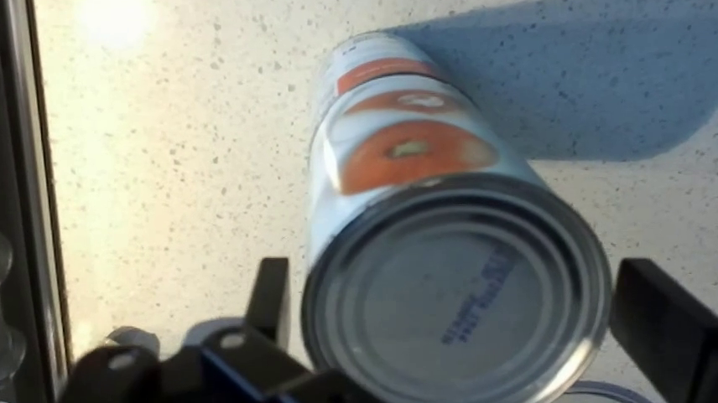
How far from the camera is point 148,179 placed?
0.360 m

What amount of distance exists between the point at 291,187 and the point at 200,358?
0.855 ft

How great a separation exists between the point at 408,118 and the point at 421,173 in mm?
42

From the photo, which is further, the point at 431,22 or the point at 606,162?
the point at 606,162

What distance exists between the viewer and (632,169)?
1.243ft

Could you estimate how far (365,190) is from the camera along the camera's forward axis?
0.144 meters

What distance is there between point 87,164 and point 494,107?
0.238 meters

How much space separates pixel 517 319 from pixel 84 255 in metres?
0.308

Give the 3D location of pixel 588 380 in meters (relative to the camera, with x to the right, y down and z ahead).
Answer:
(0.164, 0.129, 0.445)

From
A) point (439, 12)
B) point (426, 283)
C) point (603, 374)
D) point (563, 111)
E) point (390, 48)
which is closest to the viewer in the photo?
point (426, 283)

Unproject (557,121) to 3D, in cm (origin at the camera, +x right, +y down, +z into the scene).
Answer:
(11.5, -4.7, 36.4)

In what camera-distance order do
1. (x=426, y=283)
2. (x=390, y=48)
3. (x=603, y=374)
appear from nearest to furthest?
(x=426, y=283) < (x=390, y=48) < (x=603, y=374)

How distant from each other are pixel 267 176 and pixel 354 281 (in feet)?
0.758

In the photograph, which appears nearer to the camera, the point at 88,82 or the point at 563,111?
the point at 88,82

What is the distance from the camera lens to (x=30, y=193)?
0.339 meters

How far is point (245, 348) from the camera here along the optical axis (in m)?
0.112

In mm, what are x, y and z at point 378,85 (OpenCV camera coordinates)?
(7, -41, 221)

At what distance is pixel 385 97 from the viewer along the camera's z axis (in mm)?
204

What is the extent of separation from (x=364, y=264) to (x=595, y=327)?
2.37 inches

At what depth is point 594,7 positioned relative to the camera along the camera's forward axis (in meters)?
0.340

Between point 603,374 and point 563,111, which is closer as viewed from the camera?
point 563,111

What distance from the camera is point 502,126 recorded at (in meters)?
0.363

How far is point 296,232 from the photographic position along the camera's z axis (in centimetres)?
38.0
